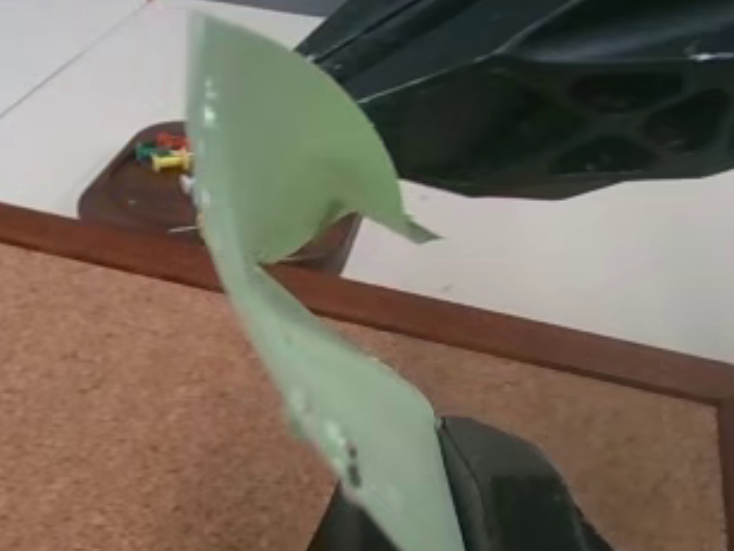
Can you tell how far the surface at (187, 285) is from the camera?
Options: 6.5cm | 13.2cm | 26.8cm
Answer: 26.8cm
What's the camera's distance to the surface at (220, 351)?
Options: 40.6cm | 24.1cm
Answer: 24.1cm
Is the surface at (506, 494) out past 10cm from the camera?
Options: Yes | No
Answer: No
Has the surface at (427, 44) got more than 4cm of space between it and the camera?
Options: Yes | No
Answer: Yes
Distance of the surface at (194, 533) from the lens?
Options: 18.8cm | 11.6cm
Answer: 18.8cm
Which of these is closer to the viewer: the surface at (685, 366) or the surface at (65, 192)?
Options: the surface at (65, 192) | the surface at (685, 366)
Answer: the surface at (685, 366)
